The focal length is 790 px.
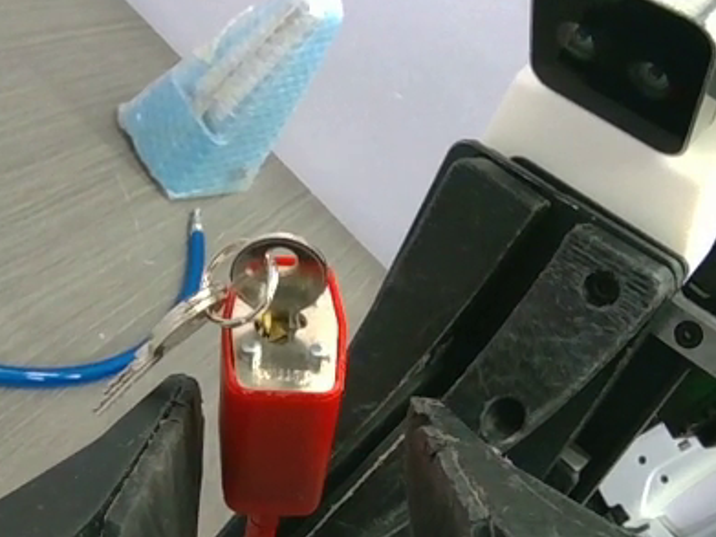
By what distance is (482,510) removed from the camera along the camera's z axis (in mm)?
89

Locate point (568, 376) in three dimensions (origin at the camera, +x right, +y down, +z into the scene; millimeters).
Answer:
(43, 22, 163)

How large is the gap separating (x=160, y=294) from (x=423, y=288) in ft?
1.547

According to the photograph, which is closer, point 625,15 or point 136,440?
point 136,440

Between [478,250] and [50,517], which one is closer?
[50,517]

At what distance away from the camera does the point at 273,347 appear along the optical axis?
12.2 cm

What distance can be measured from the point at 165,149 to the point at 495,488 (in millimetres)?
638

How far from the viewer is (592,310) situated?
6.45 inches

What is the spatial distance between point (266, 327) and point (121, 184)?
585 millimetres

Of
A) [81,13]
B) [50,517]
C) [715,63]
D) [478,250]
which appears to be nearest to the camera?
[50,517]

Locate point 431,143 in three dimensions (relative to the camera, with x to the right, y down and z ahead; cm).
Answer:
(7.6, -13.1, 85.0)

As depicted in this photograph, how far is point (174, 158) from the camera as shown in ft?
2.268

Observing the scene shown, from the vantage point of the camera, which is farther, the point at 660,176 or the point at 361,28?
the point at 361,28

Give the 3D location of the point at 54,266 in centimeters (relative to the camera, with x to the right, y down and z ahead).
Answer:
(-21.9, -0.1, 56.1)

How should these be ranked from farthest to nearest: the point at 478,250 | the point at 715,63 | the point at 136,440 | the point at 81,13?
the point at 81,13 > the point at 478,250 > the point at 715,63 > the point at 136,440

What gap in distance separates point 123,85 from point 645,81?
683mm

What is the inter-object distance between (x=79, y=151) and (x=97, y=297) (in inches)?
6.24

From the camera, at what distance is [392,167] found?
87.3cm

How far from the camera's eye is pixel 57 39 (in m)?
0.747

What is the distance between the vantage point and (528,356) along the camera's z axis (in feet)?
0.544

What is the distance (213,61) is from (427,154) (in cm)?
27.6

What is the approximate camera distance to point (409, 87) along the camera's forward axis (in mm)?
838

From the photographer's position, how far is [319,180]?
35.62 inches
